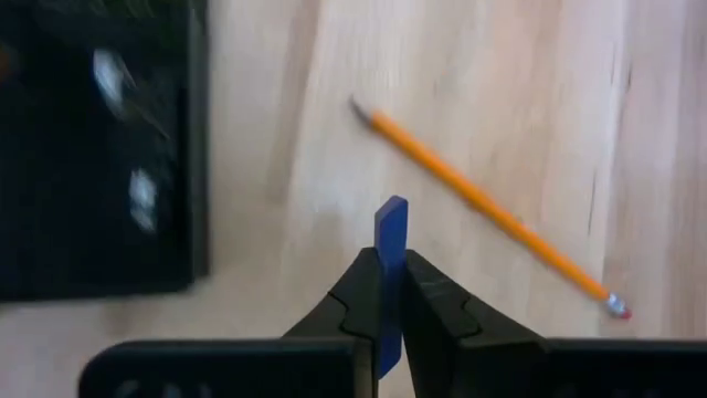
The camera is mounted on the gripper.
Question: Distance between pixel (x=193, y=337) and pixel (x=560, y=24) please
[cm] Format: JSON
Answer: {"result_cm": 24.7}

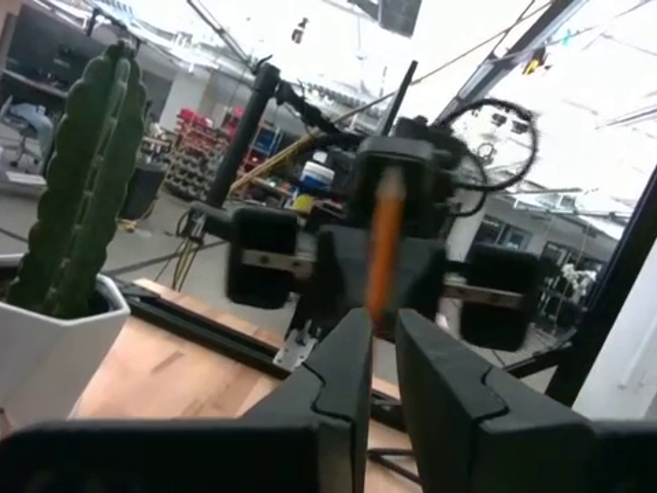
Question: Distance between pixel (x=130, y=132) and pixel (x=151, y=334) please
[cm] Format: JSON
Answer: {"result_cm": 41.9}

